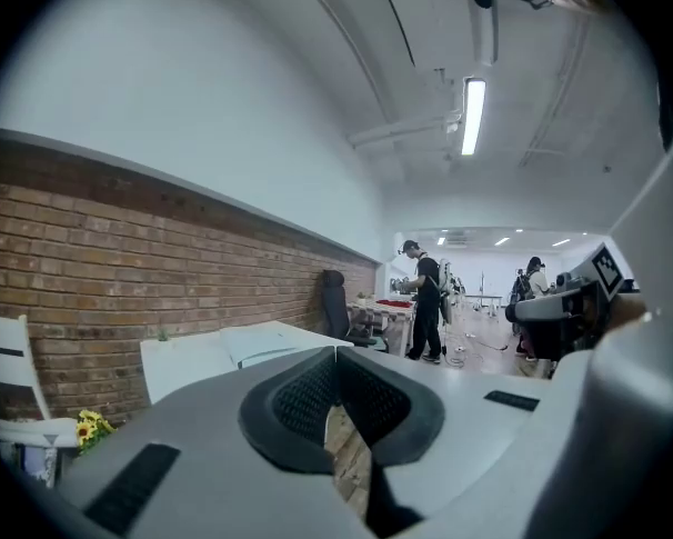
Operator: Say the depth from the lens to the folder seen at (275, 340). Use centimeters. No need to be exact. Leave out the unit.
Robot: 62
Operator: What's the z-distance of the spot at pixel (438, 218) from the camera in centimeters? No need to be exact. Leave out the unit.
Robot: 273
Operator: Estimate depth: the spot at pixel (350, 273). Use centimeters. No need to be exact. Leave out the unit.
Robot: 218
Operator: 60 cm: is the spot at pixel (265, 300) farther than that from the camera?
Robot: yes
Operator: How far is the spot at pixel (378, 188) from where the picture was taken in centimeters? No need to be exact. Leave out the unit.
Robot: 286
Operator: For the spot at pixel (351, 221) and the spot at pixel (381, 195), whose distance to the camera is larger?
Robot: spot at pixel (381, 195)
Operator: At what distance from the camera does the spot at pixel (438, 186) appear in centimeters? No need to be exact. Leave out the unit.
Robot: 274
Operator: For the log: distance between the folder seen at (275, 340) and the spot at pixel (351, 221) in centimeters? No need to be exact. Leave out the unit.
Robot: 154
